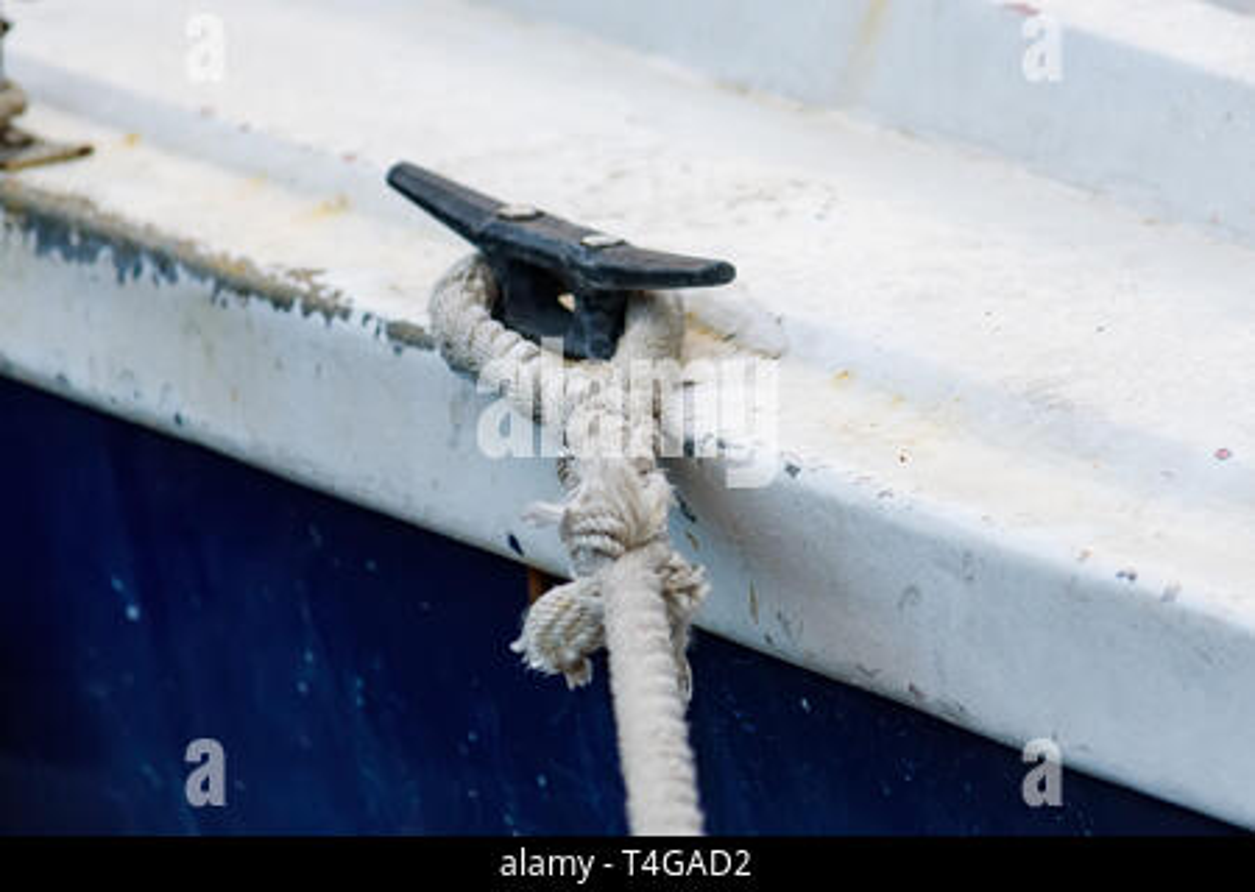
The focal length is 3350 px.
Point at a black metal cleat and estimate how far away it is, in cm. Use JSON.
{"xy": [553, 266], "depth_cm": 150.7}
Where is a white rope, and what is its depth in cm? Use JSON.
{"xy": [603, 531], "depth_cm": 139.1}
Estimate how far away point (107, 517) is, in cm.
177.6
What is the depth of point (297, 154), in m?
1.73
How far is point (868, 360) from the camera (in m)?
1.51
